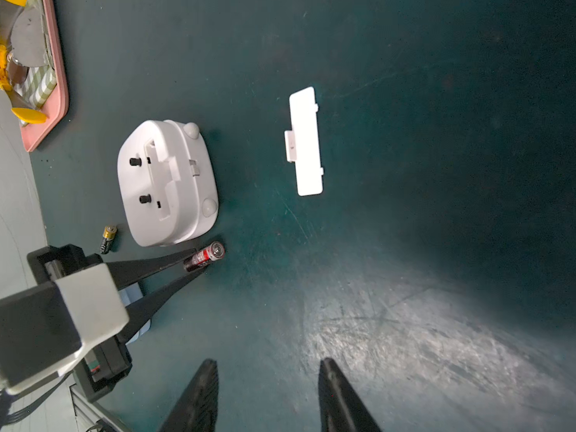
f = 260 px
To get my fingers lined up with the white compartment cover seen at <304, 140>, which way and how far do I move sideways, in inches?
1.0 in right
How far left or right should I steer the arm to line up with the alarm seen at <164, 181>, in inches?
2.8 in left
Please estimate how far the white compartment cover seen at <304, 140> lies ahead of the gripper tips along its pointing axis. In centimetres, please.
10.4 cm
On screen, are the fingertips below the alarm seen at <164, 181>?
yes
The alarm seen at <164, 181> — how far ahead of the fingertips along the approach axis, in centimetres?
12.3 cm
